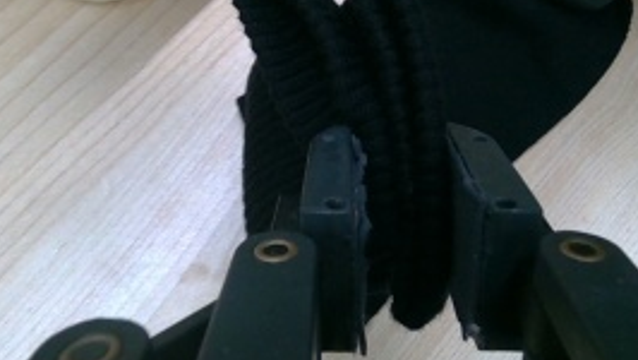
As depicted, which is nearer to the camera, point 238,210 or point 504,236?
point 504,236

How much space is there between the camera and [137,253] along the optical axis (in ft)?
0.627

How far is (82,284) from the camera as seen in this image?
0.189m

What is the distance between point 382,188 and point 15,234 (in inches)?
6.05

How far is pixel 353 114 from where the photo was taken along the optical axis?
96 mm

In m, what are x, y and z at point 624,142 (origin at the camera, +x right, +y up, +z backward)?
(0.123, 0.015, -0.202)

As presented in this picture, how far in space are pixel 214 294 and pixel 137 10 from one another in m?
0.113

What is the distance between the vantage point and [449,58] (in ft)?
0.656

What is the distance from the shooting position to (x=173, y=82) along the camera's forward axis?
20.0 centimetres

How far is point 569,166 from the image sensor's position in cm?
20.0

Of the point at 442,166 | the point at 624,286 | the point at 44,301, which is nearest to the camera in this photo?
the point at 624,286

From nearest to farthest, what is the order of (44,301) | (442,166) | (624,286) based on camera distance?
(624,286), (442,166), (44,301)

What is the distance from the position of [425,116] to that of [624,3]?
0.154 m

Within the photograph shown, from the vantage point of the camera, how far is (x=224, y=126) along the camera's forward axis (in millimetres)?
198

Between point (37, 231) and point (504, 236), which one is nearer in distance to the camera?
point (504, 236)

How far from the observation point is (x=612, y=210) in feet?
0.649

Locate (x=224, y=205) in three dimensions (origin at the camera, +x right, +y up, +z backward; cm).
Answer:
(-3.4, -0.9, -19.4)

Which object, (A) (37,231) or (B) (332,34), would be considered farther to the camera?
(A) (37,231)

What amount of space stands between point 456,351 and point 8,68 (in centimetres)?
19.6

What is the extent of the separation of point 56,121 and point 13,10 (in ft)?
0.159

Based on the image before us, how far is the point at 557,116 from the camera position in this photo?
20.0 cm

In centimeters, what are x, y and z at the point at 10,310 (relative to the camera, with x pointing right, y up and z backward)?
(-10.6, -4.5, -18.8)
